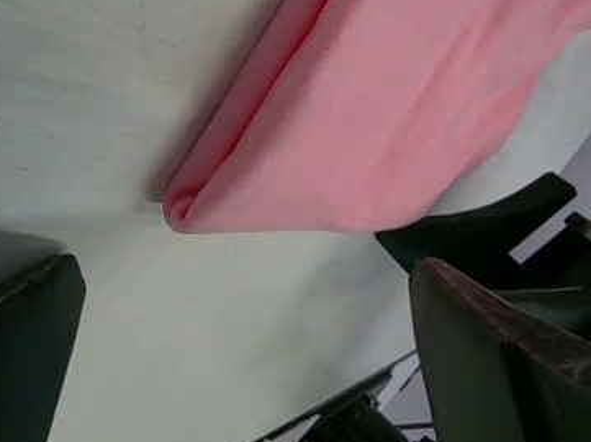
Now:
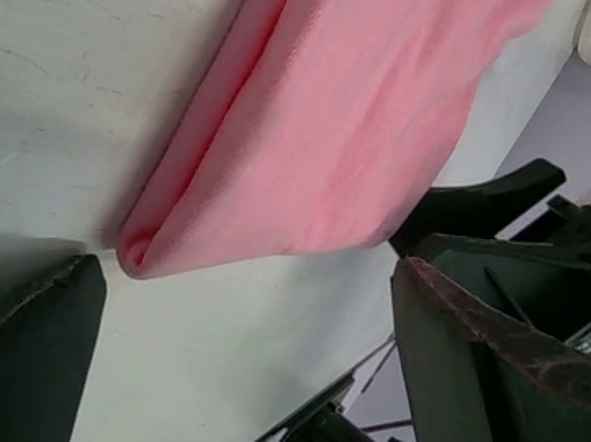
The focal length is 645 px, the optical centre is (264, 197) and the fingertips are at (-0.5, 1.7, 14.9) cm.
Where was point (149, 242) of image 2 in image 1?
[193, 199]
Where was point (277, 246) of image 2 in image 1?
[321, 220]
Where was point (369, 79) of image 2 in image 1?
[423, 59]
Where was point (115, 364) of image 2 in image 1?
[152, 319]
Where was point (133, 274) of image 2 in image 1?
[176, 227]
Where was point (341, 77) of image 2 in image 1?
[394, 54]
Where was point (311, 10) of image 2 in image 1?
out of view
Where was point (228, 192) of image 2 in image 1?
[274, 157]
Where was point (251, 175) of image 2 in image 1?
[297, 143]
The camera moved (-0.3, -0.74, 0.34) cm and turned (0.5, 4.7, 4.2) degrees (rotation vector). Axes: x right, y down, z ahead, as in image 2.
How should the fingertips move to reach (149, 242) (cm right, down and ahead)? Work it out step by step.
In image 1: (193, 199)
Lens distortion: small
Corrected for the turn = (193, 199) rotated by (-0.5, -4.7, -4.2) degrees = (139, 212)
Parallax in y = 212 - 242 = -30 px
Pixels from centre = 212 - 197 = 15 px
Depth = (focal length * move down - pixels from centre * move ahead) / parallax = (645 * (-0.74) - 15 * 0.34) / (-30) = (-477.3 - 5.1) / (-30) = -482.4 / (-30) = 16.1 cm
Right of the camera = (x - centre x) * depth / focal length = (149 - 264) * 16.1 / 645 = -2.9 cm
Down from the camera = (y - centre y) * depth / focal length = (242 - 197) * 16.1 / 645 = 1.1 cm
From the fingertips = (right, down, depth) - fingertips = (-2.9, 1.1, 16.1) - (-0.5, 1.7, 14.9) = (-2.4, -0.6, 1.2) cm
Would closing now pinch that exact spot? maybe
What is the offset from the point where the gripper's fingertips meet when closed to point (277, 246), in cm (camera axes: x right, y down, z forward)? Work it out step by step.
In image 1: (321, 220)
Lens distortion: small
Corrected for the turn = (321, 220) rotated by (-0.5, -4.7, -4.2) degrees = (270, 223)
Parallax in y = 223 - 246 = -23 px
Pixels from centre = 223 - 197 = 26 px
Depth = (focal length * move down - pixels from centre * move ahead) / parallax = (645 * (-0.74) - 26 * 0.34) / (-23) = (-477.3 - 8.84) / (-23) = -486.14 / (-23) = 21.1 cm
Right of the camera = (x - centre x) * depth / focal length = (277 - 264) * 21.1 / 645 = 0.4 cm
Down from the camera = (y - centre y) * depth / focal length = (246 - 197) * 21.1 / 645 = 1.6 cm
From the fingertips = (right, down, depth) - fingertips = (0.4, 1.6, 21.1) - (-0.5, 1.7, 14.9) = (0.9, -0.1, 6.2) cm
Would closing now pinch that exact spot? no
